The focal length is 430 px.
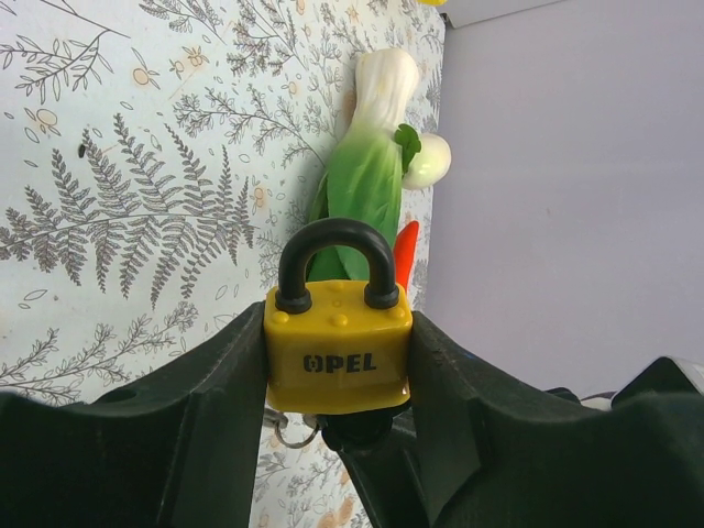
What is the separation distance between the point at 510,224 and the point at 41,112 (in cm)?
55.8

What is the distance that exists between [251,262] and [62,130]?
140mm

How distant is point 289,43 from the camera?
32.8 centimetres

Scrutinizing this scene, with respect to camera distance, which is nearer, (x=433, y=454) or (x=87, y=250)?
(x=433, y=454)

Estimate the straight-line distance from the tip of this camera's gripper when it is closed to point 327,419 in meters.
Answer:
0.04

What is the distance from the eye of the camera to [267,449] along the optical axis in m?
0.33

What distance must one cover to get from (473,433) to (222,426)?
47mm

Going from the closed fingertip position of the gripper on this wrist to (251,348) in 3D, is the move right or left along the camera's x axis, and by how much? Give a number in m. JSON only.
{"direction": "left", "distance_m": 0.022}

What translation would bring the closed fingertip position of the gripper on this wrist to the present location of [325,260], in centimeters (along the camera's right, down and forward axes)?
(-1.3, -2.4, 18.7)

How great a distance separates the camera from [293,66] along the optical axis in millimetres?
333

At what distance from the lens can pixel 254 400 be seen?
112 mm

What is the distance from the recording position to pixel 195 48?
0.25 m

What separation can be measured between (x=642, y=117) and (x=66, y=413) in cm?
67.7

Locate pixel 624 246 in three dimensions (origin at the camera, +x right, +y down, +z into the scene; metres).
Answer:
(0.354, -0.027, 0.538)

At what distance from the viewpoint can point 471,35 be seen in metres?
0.66

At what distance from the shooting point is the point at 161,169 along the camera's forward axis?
0.778 feet

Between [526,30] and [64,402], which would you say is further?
[526,30]

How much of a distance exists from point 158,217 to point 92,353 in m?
0.08

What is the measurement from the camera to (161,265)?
9.44 inches

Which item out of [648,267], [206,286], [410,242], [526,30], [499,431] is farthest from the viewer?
[526,30]

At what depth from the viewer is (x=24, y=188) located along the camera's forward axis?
18.0 centimetres

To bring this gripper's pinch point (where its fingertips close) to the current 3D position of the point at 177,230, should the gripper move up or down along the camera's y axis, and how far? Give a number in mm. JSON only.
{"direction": "up", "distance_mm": 40}

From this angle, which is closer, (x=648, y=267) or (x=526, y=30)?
(x=648, y=267)

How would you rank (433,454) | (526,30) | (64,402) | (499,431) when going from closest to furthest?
(499,431), (433,454), (64,402), (526,30)

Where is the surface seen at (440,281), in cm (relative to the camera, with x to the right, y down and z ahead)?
(14.5, 1.9, 64.4)

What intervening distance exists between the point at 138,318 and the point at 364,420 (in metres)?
0.14

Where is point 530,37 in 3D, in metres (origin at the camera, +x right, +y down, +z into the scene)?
(0.271, -0.332, 0.617)
